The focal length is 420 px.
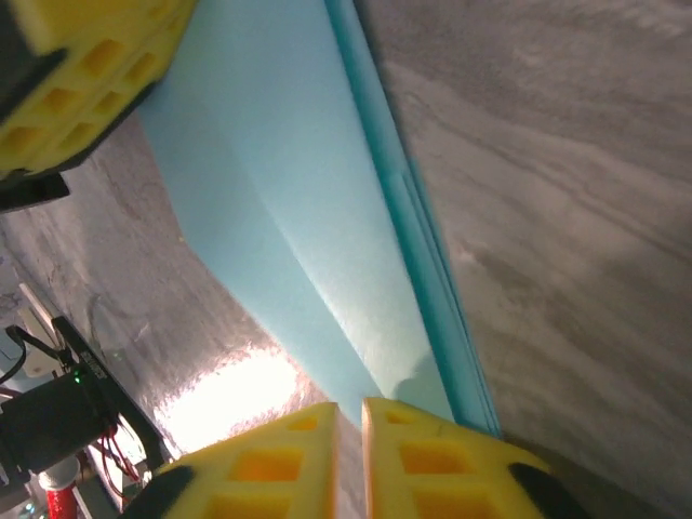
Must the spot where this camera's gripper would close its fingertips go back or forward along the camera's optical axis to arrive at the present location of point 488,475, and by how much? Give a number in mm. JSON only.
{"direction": "back", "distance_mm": 32}

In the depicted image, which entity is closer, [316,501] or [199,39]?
[316,501]

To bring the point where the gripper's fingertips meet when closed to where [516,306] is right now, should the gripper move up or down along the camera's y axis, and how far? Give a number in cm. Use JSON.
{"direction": "up", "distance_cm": 2.8}

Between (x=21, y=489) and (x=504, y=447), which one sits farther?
(x=21, y=489)

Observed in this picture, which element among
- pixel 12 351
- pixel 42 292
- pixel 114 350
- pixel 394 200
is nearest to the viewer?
pixel 394 200

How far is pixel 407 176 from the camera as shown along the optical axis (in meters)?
0.072

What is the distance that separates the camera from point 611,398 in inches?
2.41

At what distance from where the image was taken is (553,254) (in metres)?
0.060

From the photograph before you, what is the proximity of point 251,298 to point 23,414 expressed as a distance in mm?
300

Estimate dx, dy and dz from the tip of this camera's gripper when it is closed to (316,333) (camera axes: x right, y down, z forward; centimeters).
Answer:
(-0.9, -1.7, 1.4)

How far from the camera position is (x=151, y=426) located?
0.969ft

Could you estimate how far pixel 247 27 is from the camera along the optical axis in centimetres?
8.7

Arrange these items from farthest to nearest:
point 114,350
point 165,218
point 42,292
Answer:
point 42,292 > point 114,350 > point 165,218

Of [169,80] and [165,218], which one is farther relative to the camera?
[165,218]

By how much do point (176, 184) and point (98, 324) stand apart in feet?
0.712

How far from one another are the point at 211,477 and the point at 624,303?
0.206ft

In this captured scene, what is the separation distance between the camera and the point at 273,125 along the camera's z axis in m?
0.092

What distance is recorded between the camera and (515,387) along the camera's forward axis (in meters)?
0.072

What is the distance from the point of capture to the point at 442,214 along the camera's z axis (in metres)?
0.071

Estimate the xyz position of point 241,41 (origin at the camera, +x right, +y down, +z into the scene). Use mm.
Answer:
(-23, -47, 90)

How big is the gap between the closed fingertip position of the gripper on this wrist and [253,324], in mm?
51

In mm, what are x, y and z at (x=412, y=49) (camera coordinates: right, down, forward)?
(10, -32, 64)

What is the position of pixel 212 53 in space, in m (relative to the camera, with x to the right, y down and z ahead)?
(-0.032, -0.048, 0.098)

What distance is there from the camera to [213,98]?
0.342 ft

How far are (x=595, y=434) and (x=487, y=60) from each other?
0.058m

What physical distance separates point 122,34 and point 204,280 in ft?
0.268

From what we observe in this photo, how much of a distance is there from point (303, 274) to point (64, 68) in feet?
0.205
